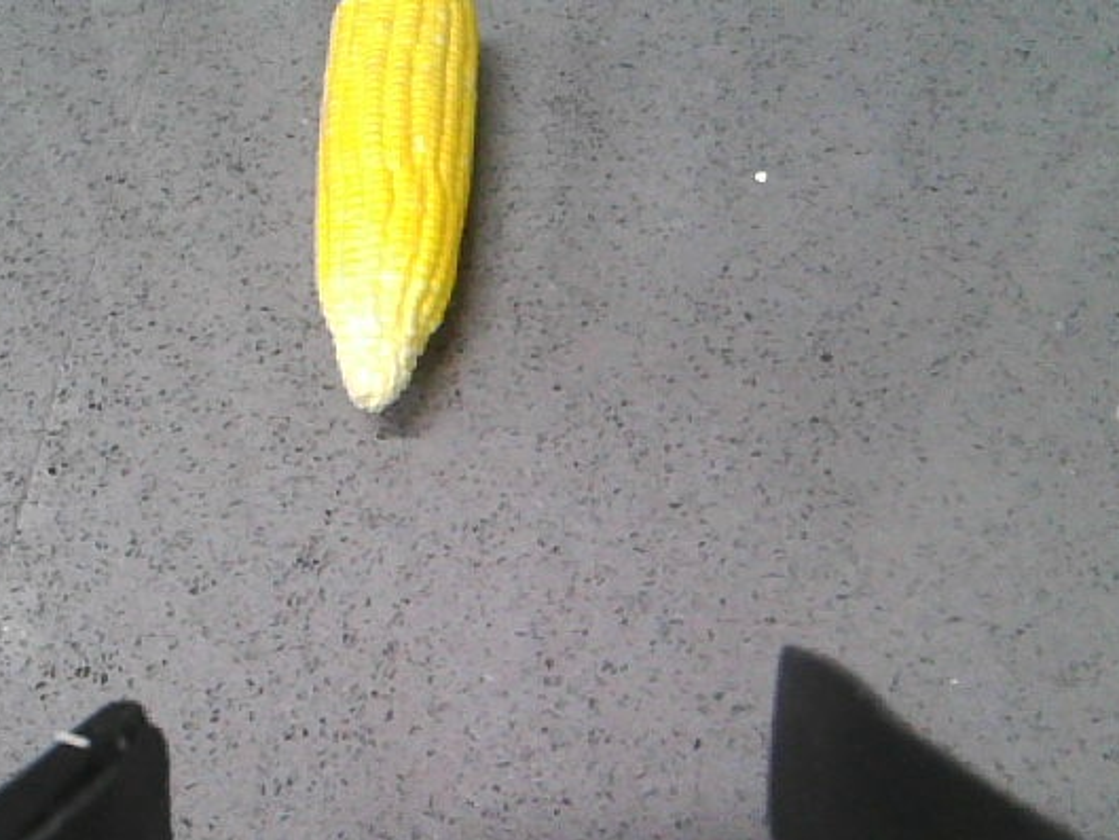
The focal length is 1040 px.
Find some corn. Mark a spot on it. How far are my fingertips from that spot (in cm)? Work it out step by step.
Where the fingertips would meet: at (483, 769), depth ≈ 11.7 cm
Corn: at (400, 94), depth ≈ 32.5 cm
Ahead = object depth − fingertip depth = 32.5 − 11.7 = 20.8 cm
Right of the fingertips ≈ -2.0 cm
Down from the fingertips ≈ -15.3 cm
Total distance = √(ahead² + right² + down²) = √(20.8² + (-2.0)² + (-15.3)²) = 25.9 cm
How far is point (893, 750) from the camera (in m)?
0.09
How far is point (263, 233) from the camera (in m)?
0.36
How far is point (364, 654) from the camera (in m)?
0.27
